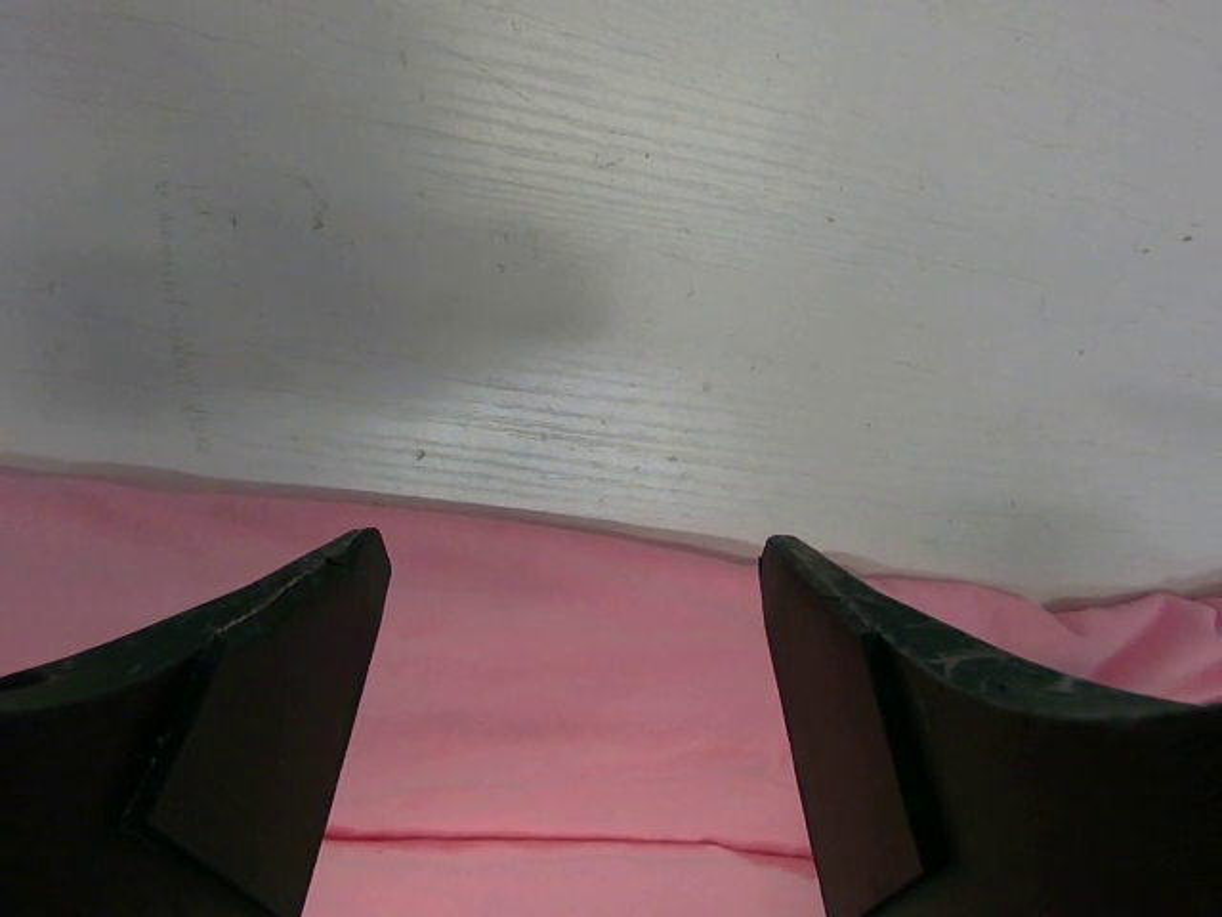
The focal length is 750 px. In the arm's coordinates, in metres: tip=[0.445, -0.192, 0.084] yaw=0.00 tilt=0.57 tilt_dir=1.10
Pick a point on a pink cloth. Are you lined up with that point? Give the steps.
Pink cloth: at (569, 749)
Going straight down, the gripper lands at: (514, 444)
Error right in the image ≈ 0.016 m
Error up in the image ≈ -0.113 m
Image right, in the arm's axes = (cos(yaw), sin(yaw)) = (cos(0.00), sin(0.00)) = (1.000, 0.000)
Image up, in the arm's axes = (-sin(yaw), cos(yaw)) = (0.000, 1.000)
Move = error right × image right + error up × image up = 0.016 × (1.000, 0.000) + (-0.113) × (0.000, 1.000) = (0.016, -0.113) m
Goal = tip + move = (0.445, -0.192) + (0.016, -0.113) = (0.461, -0.305) m
Length of the move = √(0.016² + (-0.113)²) = 0.114 m
Lined up (within 0.02 m)? 0.114 ≥ 0.02, so no
